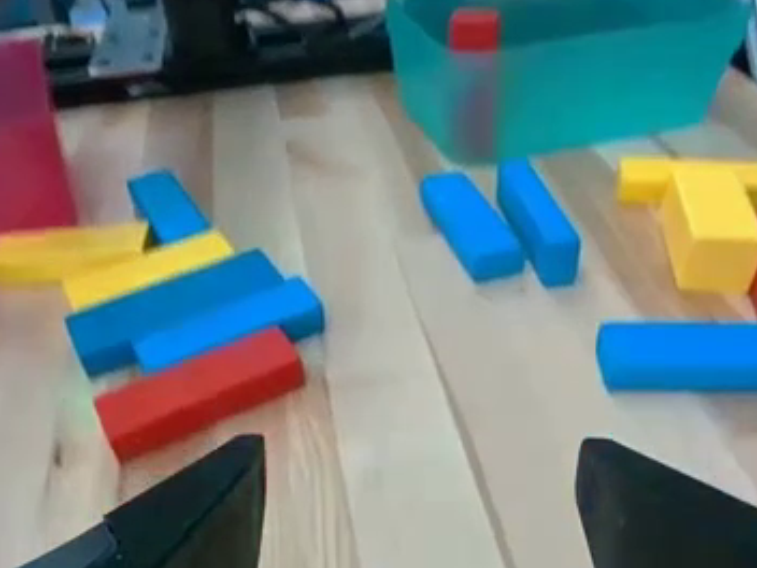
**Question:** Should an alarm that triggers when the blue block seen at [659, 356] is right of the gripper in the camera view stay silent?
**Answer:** no

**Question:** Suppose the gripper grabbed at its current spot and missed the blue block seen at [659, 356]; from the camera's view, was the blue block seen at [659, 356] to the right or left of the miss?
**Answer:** right

